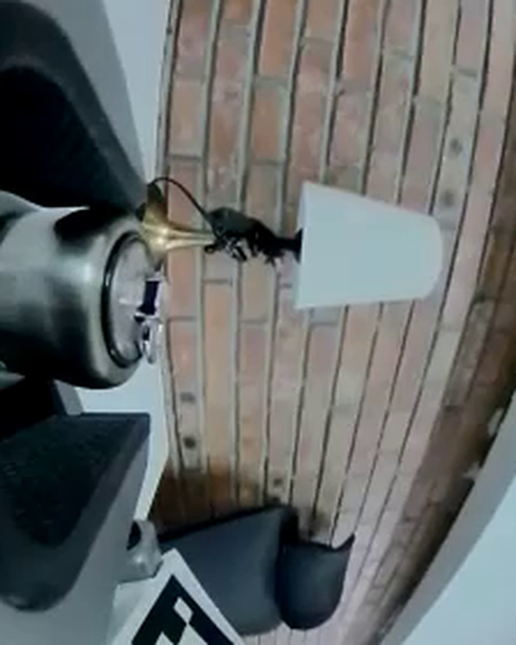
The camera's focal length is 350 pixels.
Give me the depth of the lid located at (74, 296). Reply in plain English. Somewhere near 8 centimeters.
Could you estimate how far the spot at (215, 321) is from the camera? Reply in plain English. 59 centimeters.
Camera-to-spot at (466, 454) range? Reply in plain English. 70 centimeters or so.
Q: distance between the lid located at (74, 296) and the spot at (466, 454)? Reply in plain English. Approximately 87 centimeters.
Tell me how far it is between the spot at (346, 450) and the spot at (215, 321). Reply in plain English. approx 39 centimeters
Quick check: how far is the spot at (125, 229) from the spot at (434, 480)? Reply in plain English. Close to 88 centimeters.
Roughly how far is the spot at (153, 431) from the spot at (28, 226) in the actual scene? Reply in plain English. I'd say 56 centimeters.
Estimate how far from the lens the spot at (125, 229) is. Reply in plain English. It's roughly 9 centimeters from the lens.
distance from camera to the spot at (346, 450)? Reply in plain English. The depth is 69 centimeters.
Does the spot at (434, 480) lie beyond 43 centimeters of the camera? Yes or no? Yes.
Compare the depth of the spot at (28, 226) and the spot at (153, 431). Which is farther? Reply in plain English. I think the spot at (153, 431).
